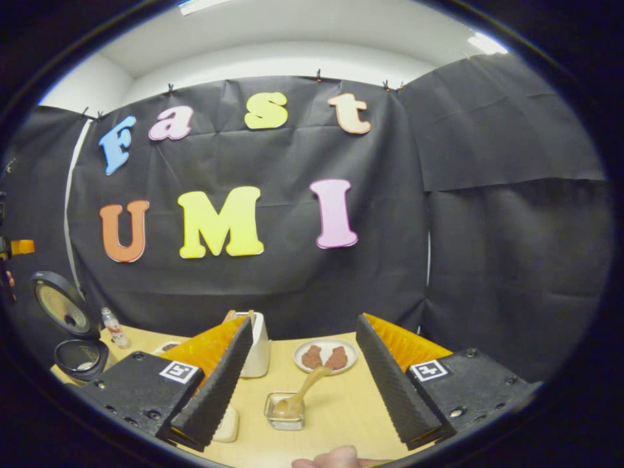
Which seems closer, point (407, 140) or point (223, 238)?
point (223, 238)

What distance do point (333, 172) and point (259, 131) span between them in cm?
40.1

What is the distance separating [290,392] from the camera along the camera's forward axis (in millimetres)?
393

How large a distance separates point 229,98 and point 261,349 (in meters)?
1.216

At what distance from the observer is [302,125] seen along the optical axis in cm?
86.3

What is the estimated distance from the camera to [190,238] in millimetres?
750

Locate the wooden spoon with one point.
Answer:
[294,402]

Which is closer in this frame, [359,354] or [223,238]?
[359,354]

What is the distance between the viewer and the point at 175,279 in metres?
0.714

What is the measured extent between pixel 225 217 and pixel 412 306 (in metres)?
0.980

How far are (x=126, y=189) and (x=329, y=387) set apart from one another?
1193 millimetres

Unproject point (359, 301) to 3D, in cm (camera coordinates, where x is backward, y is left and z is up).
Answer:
(-85.5, -20.9, -33.2)

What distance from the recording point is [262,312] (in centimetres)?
77.5

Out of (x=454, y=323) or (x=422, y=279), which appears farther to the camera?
(x=422, y=279)

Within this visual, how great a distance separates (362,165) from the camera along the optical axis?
87.4cm

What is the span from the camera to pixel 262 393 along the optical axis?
1.249 ft

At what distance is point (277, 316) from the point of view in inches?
30.97

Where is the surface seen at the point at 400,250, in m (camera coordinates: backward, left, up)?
(-0.890, -0.402, -0.083)
